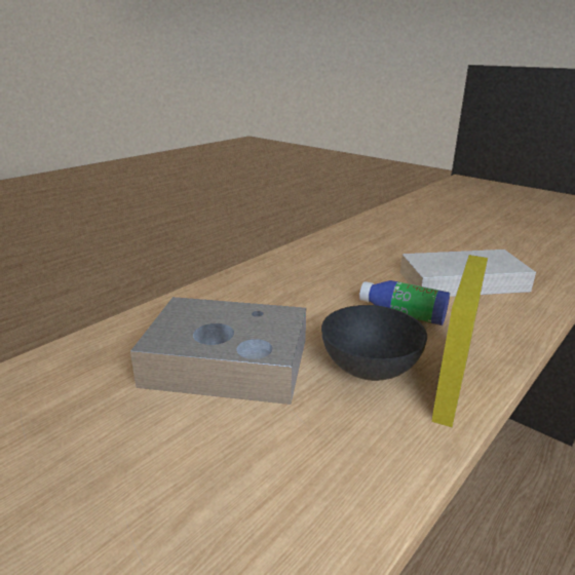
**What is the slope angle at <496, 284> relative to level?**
About 90°.

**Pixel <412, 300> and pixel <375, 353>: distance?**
About 11.2cm.

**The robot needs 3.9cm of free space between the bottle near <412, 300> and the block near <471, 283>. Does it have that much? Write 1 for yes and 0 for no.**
1

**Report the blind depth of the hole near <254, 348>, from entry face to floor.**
About 1.2cm.

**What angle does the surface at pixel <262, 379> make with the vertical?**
About 0°.

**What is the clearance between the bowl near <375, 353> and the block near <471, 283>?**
About 2.5cm.

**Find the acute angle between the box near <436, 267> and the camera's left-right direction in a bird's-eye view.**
About 7°.

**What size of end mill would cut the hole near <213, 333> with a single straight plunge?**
About 5.0cm.

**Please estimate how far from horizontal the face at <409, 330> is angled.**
About 73°.

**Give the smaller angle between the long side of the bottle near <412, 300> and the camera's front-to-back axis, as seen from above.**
About 64°.

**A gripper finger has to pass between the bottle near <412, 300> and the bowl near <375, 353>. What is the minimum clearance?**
About 6.4cm.

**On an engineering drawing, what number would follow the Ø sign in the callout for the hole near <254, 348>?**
About 4.1cm.

